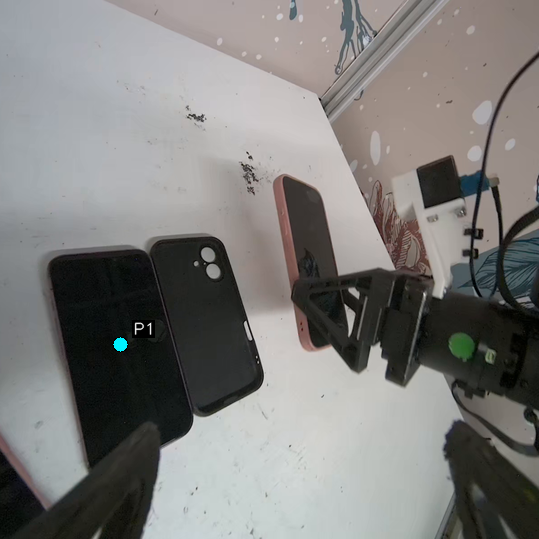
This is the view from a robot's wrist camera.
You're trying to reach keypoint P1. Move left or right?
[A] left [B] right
[A] left
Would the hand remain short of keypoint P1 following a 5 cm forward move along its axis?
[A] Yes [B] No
[A] Yes
